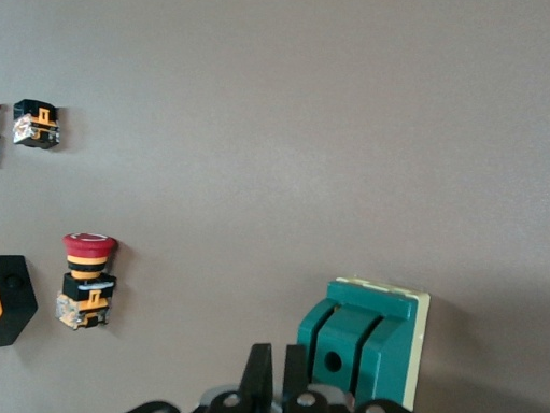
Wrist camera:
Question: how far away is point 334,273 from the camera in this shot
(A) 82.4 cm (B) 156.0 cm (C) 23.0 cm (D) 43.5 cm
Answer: (C) 23.0 cm

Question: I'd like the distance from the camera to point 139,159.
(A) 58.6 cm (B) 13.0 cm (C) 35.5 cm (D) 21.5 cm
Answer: (C) 35.5 cm

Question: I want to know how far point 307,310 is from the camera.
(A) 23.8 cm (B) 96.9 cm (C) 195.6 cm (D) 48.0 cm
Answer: (A) 23.8 cm

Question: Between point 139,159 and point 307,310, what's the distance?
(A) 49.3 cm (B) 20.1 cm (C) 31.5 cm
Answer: (B) 20.1 cm

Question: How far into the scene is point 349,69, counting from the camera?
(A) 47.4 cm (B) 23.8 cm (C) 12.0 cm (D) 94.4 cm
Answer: (B) 23.8 cm

